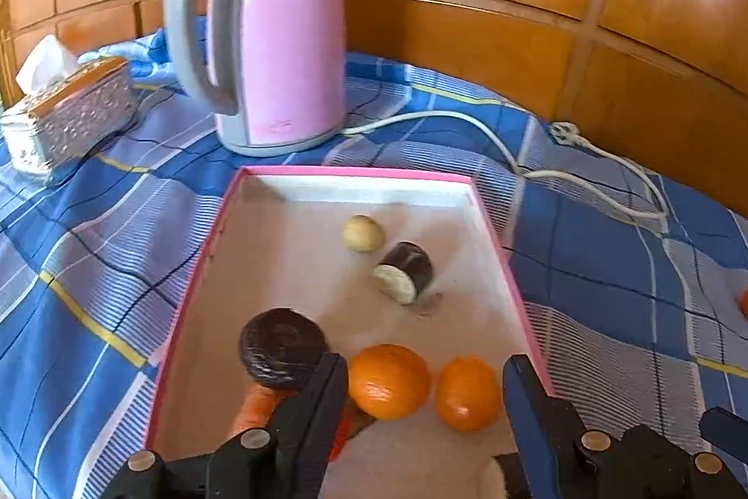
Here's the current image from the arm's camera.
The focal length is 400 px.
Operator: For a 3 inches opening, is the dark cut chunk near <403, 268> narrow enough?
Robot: Yes.
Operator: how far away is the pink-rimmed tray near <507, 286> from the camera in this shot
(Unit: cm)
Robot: ~23.7 centimeters.
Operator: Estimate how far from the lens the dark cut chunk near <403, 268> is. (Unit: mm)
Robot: ~232 millimeters.
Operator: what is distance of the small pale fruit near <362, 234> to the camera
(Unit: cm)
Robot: ~26.4 centimeters.
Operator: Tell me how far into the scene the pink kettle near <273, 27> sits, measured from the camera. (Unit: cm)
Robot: ~27.8 centimeters.
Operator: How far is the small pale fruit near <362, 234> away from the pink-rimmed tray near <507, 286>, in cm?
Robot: ~10.1 centimeters.
